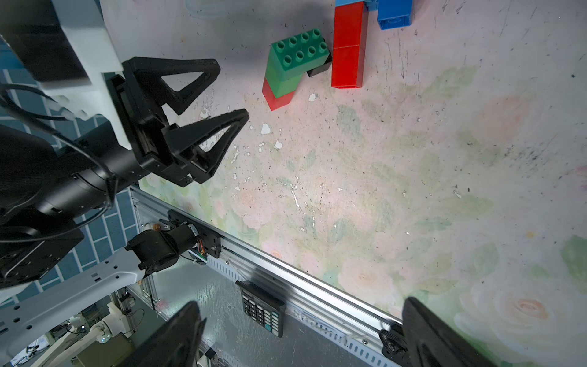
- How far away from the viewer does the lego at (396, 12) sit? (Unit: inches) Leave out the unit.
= 8.3
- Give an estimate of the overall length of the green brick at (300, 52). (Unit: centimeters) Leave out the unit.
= 6.7
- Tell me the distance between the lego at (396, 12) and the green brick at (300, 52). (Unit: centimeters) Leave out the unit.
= 10.3
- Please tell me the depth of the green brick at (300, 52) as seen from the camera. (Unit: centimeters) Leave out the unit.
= 23.7
